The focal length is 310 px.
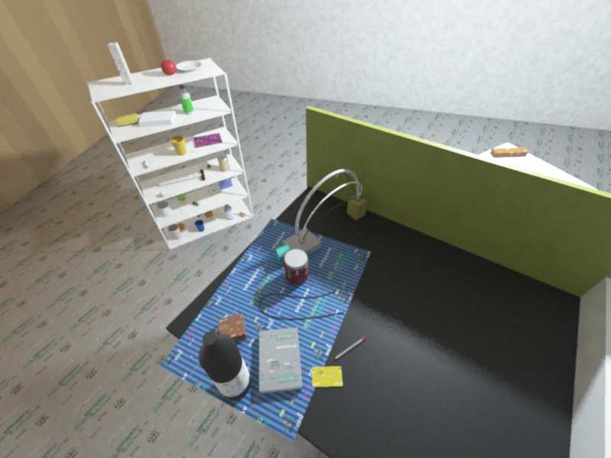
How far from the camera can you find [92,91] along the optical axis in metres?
1.646

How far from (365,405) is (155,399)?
139.0 centimetres

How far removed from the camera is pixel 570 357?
0.922m

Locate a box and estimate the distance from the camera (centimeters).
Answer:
(233, 327), 96.7 centimeters

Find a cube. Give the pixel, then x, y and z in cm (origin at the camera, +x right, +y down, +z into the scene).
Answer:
(281,253), at (-8.9, 8.9, 114.0)

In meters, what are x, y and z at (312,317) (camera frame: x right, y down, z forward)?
(0.024, 0.292, 1.014)

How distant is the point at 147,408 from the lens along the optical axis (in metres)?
1.672

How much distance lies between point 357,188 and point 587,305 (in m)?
0.843

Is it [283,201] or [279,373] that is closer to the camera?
[279,373]

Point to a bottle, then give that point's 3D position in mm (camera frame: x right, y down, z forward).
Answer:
[224, 366], at (-179, 304, 685)

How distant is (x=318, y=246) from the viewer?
1206 millimetres

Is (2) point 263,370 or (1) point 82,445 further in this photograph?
(1) point 82,445

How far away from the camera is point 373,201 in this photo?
131.0 cm

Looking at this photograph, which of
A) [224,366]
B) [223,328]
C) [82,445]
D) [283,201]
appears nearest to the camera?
[224,366]

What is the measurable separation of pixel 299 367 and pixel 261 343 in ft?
0.444

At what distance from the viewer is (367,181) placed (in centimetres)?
126.0

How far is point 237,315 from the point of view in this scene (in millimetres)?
993

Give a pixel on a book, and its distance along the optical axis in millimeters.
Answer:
(279, 361), 900 millimeters

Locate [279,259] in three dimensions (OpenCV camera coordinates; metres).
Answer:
(-0.098, 0.115, 1.145)

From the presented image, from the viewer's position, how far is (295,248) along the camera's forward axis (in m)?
1.180

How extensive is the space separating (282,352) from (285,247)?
1.250ft
